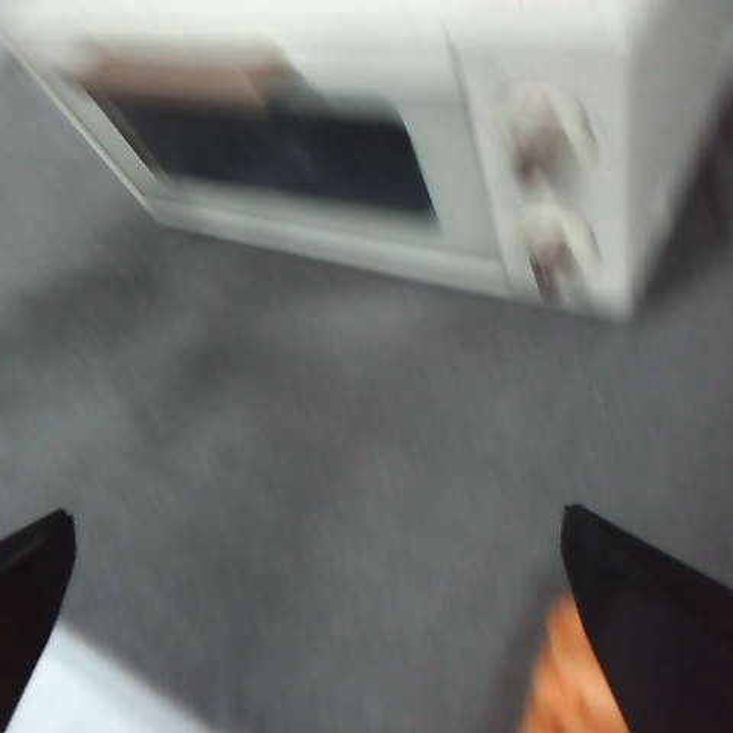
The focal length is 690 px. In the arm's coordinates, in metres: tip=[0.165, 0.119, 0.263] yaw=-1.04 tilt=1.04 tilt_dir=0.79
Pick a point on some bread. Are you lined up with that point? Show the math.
Bread: pixel (573, 687)
Spot straight below the gripper: (533, 726)
Offset right in the picture ≈ 0.020 m
Offset up in the picture ≈ 0.013 m
Picture right, in the arm's axes = (cos(yaw), sin(yaw)) = (cos(-1.04), sin(-1.04)) = (0.506, -0.862)
Picture up, in the arm's axes = (-sin(yaw), cos(yaw)) = (0.862, 0.506)
Move = offset right * picture right + offset up * picture up = 0.020 * (0.506, -0.862) + 0.013 * (0.862, 0.506) = (0.021, -0.011) m
Target = tip + move = (0.165, 0.119) + (0.021, -0.011) = (0.186, 0.108) m
Distance to move = sqrt(0.021^2 + (-0.011)^2) = 0.024 m
Lined up (within 0.02 m)? 0.024 >= 0.02, so no
